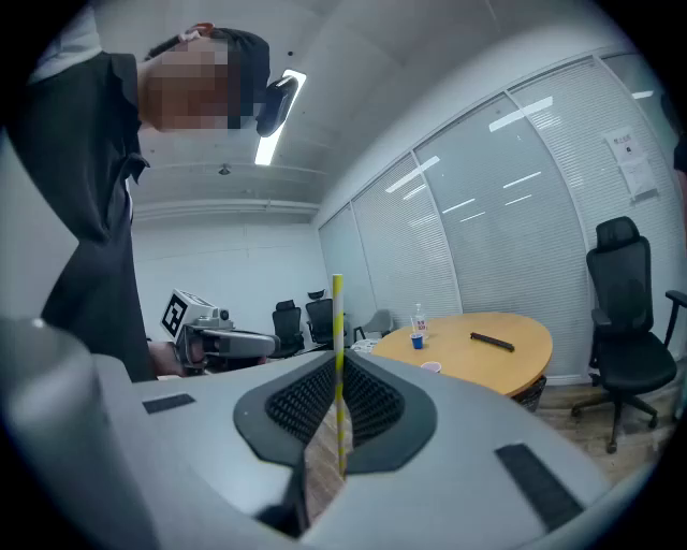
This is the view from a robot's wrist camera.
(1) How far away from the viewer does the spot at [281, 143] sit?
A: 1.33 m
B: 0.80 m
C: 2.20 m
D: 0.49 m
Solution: C
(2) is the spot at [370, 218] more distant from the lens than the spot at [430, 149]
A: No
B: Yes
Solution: B
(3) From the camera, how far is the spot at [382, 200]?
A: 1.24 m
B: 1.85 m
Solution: B
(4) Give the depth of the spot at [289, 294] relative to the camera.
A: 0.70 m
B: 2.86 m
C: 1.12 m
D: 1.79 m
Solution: B
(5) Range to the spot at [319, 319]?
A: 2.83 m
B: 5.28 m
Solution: A
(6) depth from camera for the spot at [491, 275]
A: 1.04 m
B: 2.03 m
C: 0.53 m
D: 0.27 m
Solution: A
